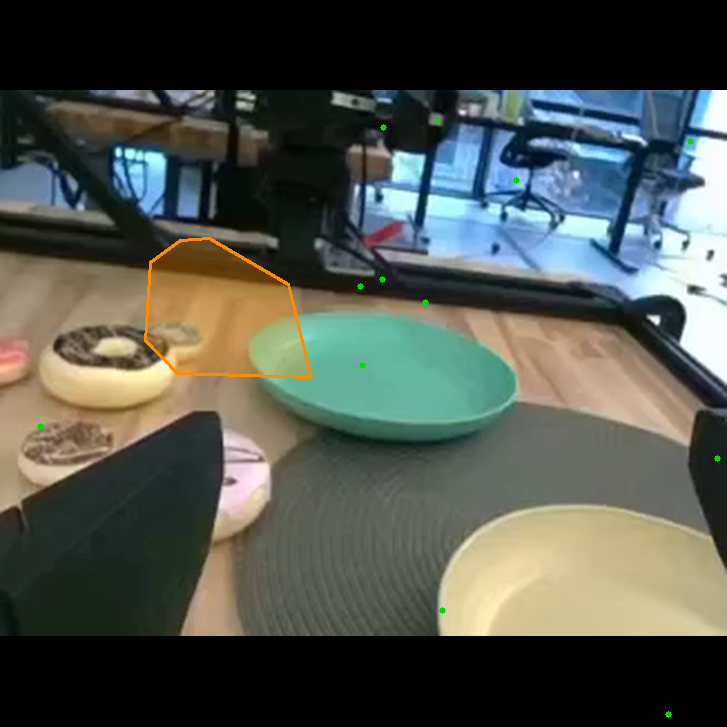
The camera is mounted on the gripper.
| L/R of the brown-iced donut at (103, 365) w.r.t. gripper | left |
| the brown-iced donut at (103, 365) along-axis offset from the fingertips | 322 millimetres |
